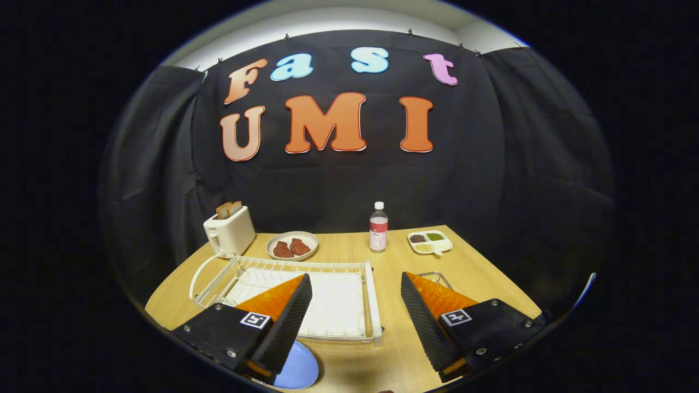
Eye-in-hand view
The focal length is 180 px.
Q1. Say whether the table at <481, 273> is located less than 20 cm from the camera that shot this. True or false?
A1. false

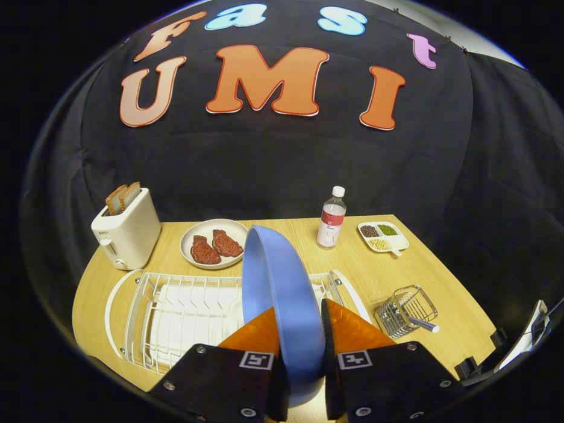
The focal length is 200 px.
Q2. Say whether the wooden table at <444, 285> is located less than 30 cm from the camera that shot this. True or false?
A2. false

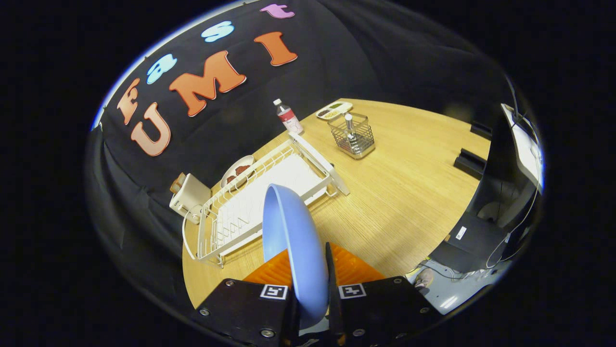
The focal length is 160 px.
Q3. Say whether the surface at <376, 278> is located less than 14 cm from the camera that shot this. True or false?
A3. true

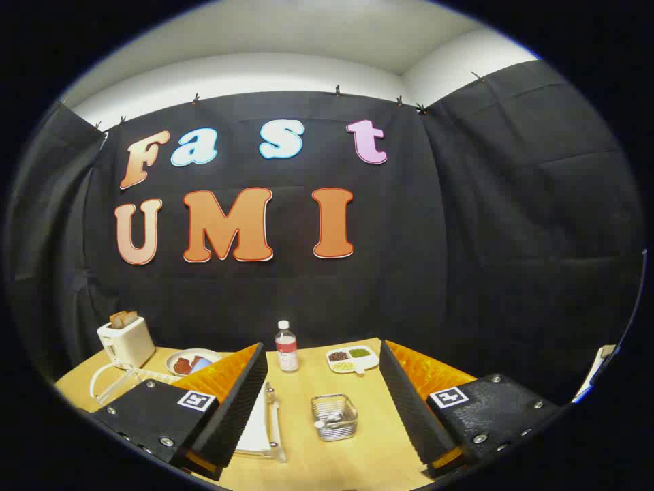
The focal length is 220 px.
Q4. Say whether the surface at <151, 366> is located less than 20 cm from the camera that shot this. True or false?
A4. false

